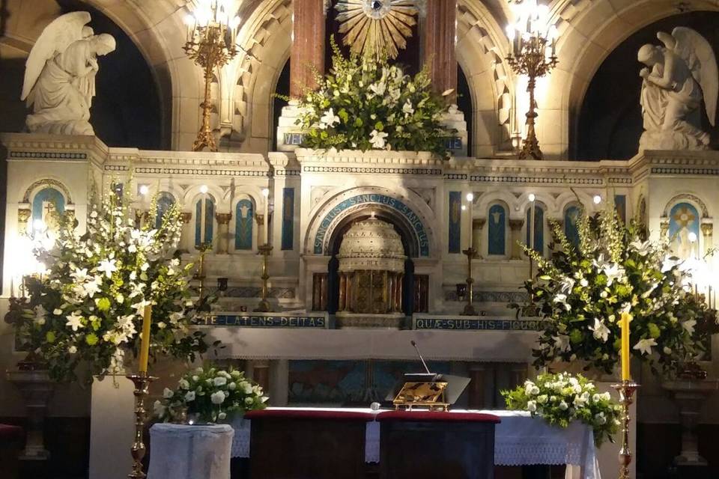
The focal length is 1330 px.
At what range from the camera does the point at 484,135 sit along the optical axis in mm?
19672

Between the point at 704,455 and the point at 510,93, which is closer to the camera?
the point at 704,455

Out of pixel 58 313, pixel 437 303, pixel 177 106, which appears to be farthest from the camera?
pixel 177 106

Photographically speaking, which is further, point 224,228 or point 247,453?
point 224,228

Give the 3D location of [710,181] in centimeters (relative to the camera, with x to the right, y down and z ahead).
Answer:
(357, -59, 1351)

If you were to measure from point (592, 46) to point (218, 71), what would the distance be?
5.36 meters

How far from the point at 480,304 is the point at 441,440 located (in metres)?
4.85

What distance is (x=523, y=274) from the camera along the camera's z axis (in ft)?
44.8

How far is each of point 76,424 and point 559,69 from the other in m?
9.20

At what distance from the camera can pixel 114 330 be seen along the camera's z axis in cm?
1093

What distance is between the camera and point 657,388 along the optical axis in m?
13.2

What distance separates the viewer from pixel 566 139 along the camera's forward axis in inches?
740

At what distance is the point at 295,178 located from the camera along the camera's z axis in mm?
13703

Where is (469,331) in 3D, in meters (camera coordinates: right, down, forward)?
(1.01, 0.85, 12.20)

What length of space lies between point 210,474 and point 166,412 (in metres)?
0.78

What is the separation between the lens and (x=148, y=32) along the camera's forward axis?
19.0m

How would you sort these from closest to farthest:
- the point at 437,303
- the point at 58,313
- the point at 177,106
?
the point at 58,313 < the point at 437,303 < the point at 177,106

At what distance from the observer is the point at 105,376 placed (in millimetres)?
10961

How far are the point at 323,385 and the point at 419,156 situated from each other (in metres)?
2.62

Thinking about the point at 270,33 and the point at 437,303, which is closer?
the point at 437,303

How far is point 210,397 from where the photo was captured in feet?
29.8

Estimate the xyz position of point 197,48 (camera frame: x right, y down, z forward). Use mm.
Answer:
(-2169, -2560, 17781)

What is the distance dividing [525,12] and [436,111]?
2.41 m
